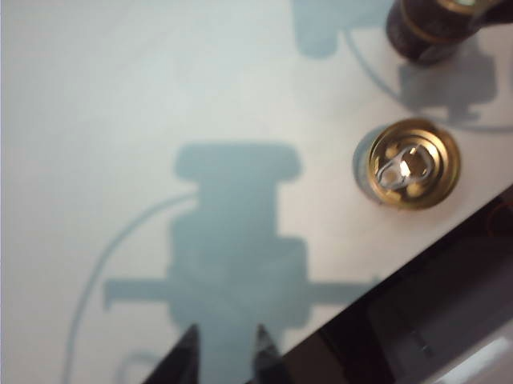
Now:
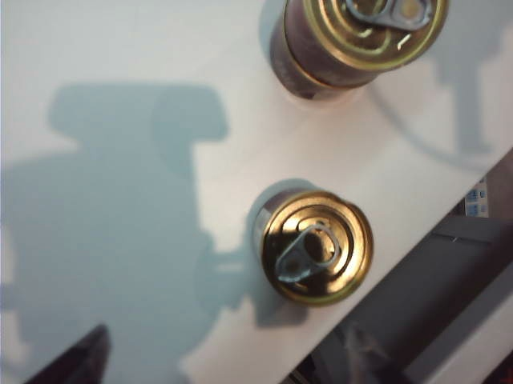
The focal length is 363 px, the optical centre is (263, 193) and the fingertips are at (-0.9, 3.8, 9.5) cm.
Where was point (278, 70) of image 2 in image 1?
[393, 36]
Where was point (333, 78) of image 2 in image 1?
[438, 28]
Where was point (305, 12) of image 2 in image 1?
out of view
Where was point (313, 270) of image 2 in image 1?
[409, 180]
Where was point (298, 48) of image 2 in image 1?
[412, 6]
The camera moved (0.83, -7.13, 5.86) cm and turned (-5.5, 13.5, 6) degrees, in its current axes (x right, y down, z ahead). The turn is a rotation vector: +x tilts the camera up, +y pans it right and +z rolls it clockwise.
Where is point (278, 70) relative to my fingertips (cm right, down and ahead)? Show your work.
In image 1: (393, 36)
Lens distortion: small
Without the rotation = (393, 36) rotated by (5.5, -13.5, -6) degrees = (288, -7)
Disparity in y = -7 - 70 = -77 px
Pixels from centre = -7 - 193 = -200 px
Depth = (focal length * move down - pixels from centre * move ahead) / disparity = (363 * (-7.13) - (-200) * 5.86) / (-77) = (-2588.19 - (-1172)) / (-77) = -1416.19 / (-77) = 18.4 cm
Right of the camera = (x - centre x) * depth / focal length = (278 - 263) * 18.4 / 363 = 0.8 cm
Down from the camera = (y - centre y) * depth / focal length = (70 - 193) * 18.4 / 363 = -6.2 cm
From the fingertips = (right, down, depth) - fingertips = (0.8, -6.2, 18.4) - (-0.9, 3.8, 9.5) = (1.7, -10.0, 8.9) cm
Is that point where the fingertips would close? no
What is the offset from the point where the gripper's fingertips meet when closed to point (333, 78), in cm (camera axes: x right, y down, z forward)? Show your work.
In image 1: (438, 28)
Lens distortion: small
Without the rotation = (438, 28) rotated by (5.5, -13.5, -6) degrees = (329, -14)
Disparity in y = -14 - 78 = -92 px
Pixels from centre = -14 - 193 = -207 px
Depth = (focal length * move down - pixels from centre * move ahead) / disparity = (363 * (-7.13) - (-207) * 5.86) / (-92) = (-2588.19 - (-1213.02)) / (-92) = -1375.17 / (-92) = 14.9 cm
Right of the camera = (x - centre x) * depth / focal length = (333 - 263) * 14.9 / 363 = 2.9 cm
Down from the camera = (y - centre y) * depth / focal length = (78 - 193) * 14.9 / 363 = -4.7 cm
From the fingertips = (right, down, depth) - fingertips = (2.9, -4.7, 14.9) - (-0.9, 3.8, 9.5) = (3.8, -8.5, 5.4) cm
Is that point where the fingertips would close? no
